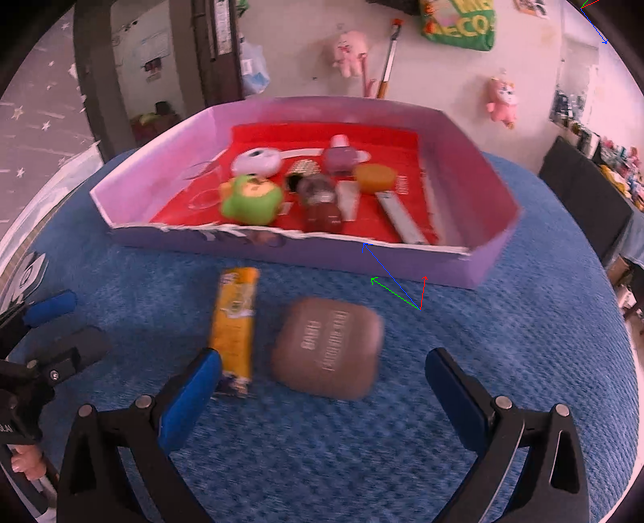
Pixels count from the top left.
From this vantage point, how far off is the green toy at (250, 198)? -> It's 0.156 m away.
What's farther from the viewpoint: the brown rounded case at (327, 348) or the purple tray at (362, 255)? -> The more distant is the purple tray.
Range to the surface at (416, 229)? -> It's 0.165 m away.
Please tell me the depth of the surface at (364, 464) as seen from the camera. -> Estimated at 0.087 m.
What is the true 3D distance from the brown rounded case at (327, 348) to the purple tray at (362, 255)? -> Looks like 0.053 m.
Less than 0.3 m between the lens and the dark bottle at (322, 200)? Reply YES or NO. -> YES
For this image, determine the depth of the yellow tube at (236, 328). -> It's 0.121 m away.
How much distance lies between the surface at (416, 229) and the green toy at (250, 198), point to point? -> It comes to 0.118 m.
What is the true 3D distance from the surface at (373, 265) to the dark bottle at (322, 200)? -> 0.062 m or so.
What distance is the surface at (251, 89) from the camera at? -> It's about 0.616 m away.
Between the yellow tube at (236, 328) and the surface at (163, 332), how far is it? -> Straight line: 0.055 m.
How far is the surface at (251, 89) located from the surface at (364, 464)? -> Close to 0.923 m.
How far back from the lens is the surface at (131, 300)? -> 0.143 m or so.
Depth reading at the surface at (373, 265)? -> 0.138 m.
